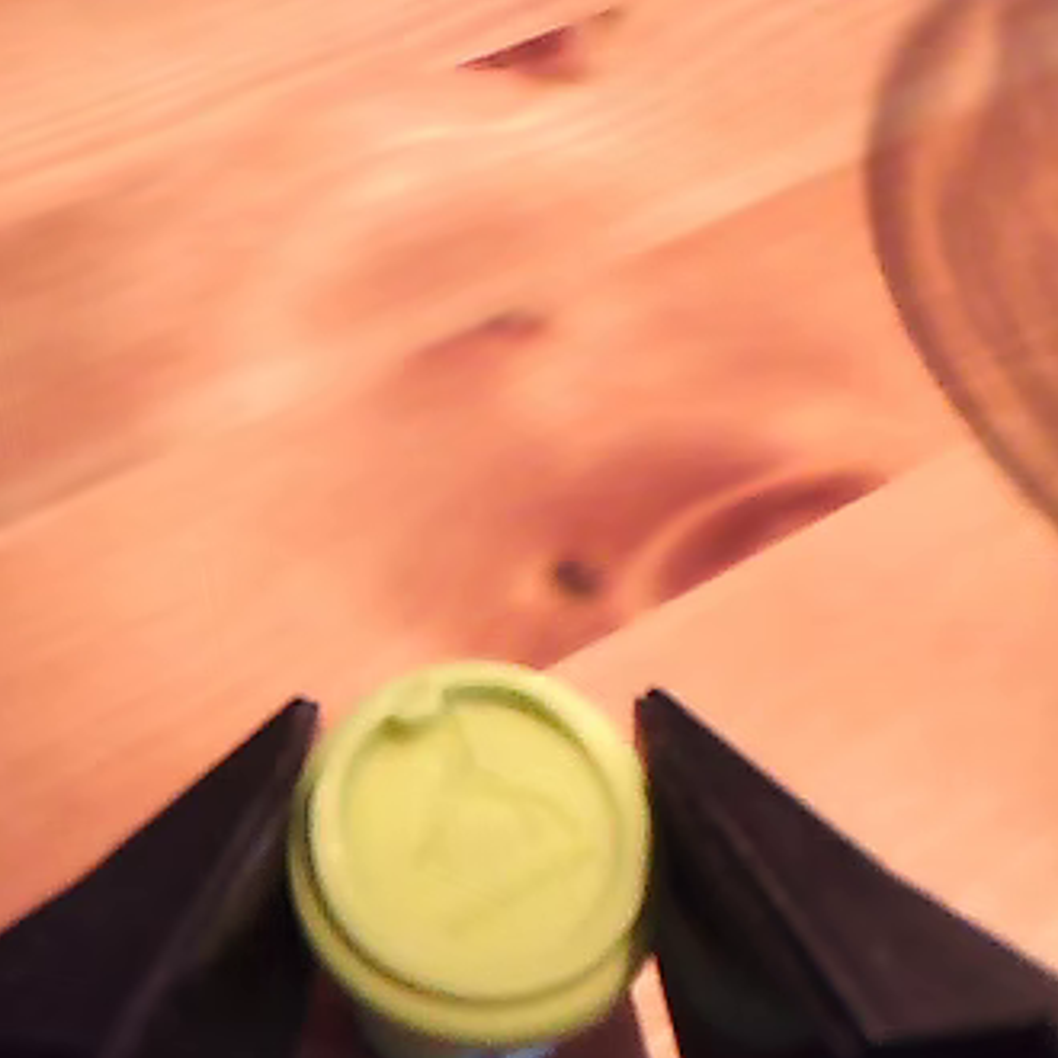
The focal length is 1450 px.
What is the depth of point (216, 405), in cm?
17.8
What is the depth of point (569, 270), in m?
0.195
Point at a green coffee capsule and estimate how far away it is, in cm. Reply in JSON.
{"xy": [469, 860], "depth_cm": 10.8}
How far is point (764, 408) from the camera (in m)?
0.181
